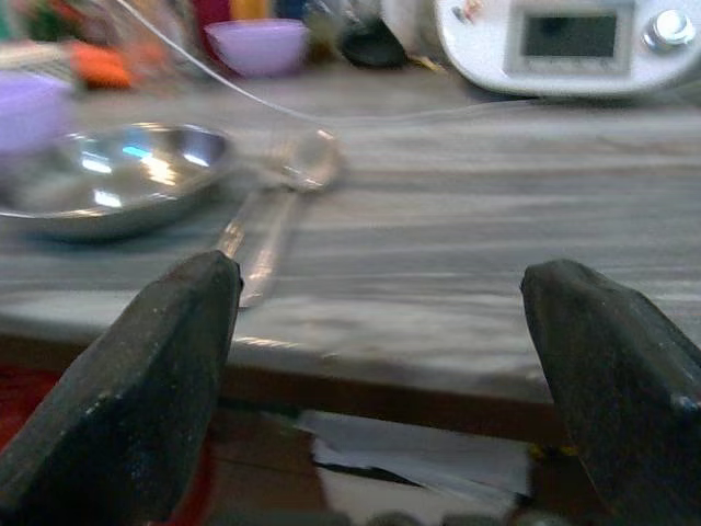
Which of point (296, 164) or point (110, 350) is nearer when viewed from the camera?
point (110, 350)

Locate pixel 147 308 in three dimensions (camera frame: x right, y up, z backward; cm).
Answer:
(-3.3, -0.8, -7.2)

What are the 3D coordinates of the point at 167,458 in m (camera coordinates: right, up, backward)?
(-0.027, -0.030, -0.066)

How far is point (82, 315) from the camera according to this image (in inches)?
8.60

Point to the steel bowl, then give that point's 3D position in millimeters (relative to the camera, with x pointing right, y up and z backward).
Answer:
(108, 193), at (-177, 47, -323)

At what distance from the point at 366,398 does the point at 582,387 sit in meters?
0.13

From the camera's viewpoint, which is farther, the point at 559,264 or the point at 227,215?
the point at 227,215

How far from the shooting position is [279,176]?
13.09 inches

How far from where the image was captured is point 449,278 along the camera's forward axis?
0.749 feet

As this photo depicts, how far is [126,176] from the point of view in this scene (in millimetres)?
337

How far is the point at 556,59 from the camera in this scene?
473mm

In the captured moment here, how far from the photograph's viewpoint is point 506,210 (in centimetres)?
28.8

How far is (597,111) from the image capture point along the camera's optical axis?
0.47m

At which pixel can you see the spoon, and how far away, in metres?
[296,185], 0.318 metres

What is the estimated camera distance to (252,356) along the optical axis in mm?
201

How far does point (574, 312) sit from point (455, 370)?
0.11m

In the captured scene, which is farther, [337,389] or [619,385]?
[337,389]

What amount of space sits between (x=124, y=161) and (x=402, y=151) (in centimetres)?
22.5

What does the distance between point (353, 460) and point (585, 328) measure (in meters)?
0.69
